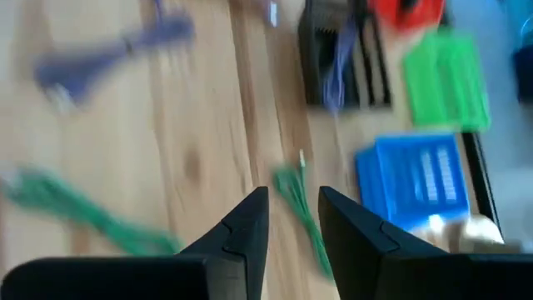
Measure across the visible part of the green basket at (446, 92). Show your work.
Real span ≈ 12.4 cm
Edge pixels: (407, 87), (481, 76)
Apparent span = √((481 - 407)² + (87 - 76)²) = 75 px
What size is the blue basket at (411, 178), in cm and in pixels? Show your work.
Real span ≈ 11.9 cm
Edge pixels: (401, 137), (420, 226)
Apparent span = √((420 - 401)² + (226 - 137)²) = 91 px
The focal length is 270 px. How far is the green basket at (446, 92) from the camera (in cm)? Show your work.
Depth = focal length · real span / apparent span = 270 · 12.4 / 75 = 44.6 cm
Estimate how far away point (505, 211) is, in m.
0.511
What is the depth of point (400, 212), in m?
0.364
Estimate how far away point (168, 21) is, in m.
0.299
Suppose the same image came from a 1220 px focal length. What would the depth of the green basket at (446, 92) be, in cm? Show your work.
Depth = focal length · real span / apparent span = 1220 · 12.4 / 75 = 201.7 cm
